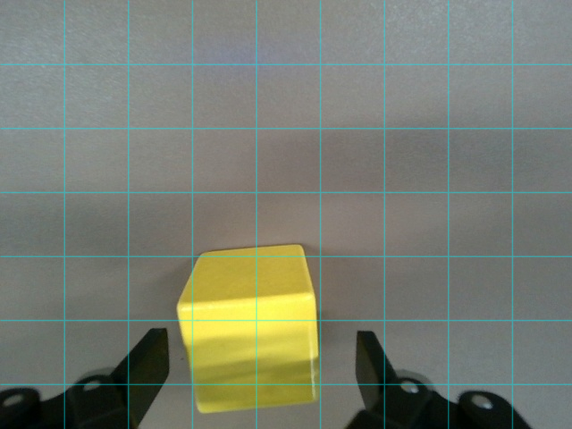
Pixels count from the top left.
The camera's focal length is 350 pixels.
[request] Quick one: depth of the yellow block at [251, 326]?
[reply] 12.8 centimetres.
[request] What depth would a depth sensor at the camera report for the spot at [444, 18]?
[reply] 14.2 centimetres.
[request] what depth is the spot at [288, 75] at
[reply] 14.6 centimetres.
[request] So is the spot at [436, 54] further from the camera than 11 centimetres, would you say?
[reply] Yes.
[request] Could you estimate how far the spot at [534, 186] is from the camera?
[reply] 16.7 centimetres.
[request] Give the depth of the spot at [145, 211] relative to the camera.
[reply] 16.0 centimetres.
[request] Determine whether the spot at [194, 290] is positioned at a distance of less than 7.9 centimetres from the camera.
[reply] No.
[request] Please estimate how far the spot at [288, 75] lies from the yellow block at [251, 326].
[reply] 10.3 centimetres.
